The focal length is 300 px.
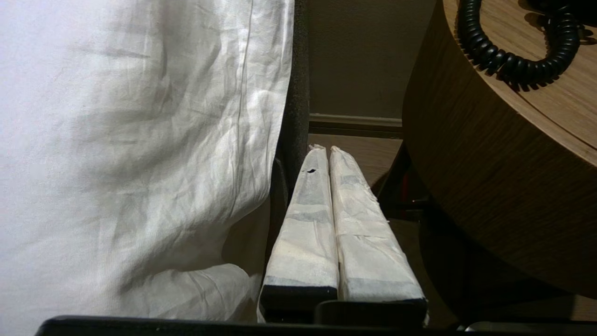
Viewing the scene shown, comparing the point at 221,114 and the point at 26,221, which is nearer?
the point at 26,221

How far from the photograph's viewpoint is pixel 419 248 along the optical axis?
0.77 meters

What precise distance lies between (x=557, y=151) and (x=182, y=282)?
0.834ft

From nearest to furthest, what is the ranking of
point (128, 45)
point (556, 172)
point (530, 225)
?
point (128, 45)
point (556, 172)
point (530, 225)

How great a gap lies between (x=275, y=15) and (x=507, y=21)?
197 mm

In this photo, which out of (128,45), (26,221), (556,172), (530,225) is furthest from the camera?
(530,225)

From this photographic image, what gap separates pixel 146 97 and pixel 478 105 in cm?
23.3

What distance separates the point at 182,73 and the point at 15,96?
0.09m

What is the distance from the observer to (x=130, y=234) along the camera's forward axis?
15.3 cm

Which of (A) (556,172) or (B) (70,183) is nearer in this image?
(B) (70,183)

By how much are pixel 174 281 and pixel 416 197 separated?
2.381ft

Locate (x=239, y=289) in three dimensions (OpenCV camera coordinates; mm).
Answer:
(-49, 94, 240)

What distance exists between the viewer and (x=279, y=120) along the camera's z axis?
259 mm

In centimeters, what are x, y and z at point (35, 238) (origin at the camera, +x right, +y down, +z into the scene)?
(-11.7, 3.0, 13.1)

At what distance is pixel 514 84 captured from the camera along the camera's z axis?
219mm

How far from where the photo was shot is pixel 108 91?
0.505 ft

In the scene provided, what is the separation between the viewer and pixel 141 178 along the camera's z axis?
16.5 cm

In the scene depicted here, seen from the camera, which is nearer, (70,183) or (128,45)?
(70,183)

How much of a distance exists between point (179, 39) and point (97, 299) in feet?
0.52

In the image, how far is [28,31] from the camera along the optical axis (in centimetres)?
14.7

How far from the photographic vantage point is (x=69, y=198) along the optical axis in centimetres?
13.8

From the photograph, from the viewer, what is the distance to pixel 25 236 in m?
0.13

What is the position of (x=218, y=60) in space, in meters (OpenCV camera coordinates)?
(-0.062, -0.083, 0.228)
